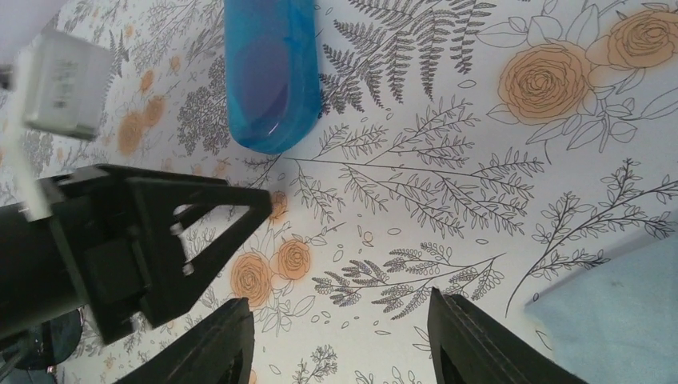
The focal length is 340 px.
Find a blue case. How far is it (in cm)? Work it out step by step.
Location: (272, 52)
Endpoints: (226, 77), (317, 75)
Size in pixels = √((317 − 226)² + (77 − 75)²) = 91 px
Physical size ≈ 6.0 cm
Distance from the camera = focal length × physical size ÷ size in pixels = 340 × 6.0 ÷ 91 = 22.4 cm
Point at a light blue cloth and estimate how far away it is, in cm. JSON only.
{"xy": [608, 315], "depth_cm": 14.3}
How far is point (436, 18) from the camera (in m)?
0.199
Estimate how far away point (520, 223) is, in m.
0.164
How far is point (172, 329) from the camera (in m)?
0.279
